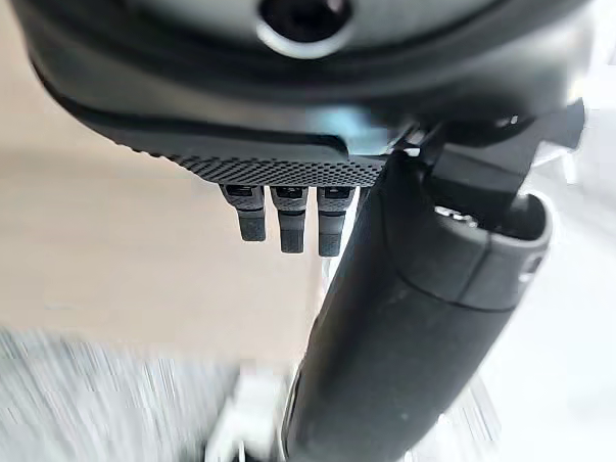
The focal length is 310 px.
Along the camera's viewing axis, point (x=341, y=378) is 0.066 m out.
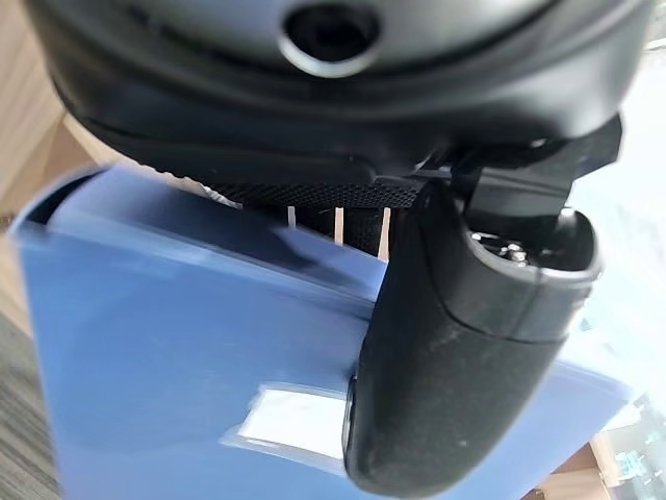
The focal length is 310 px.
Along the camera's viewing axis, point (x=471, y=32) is 0.039 m out.
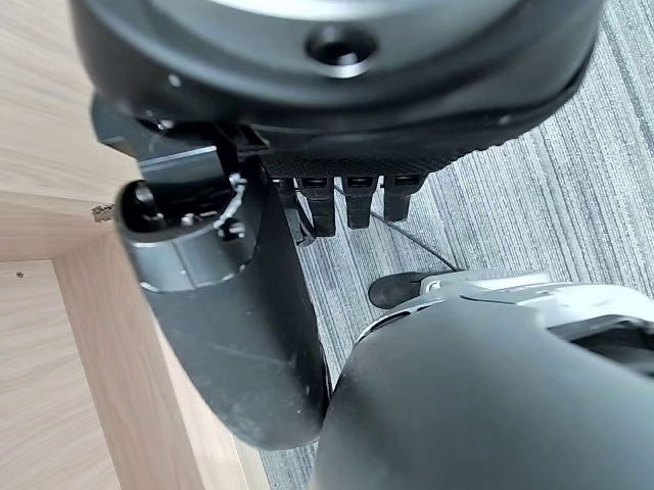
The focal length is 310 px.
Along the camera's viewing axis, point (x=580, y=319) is 0.098 m out.
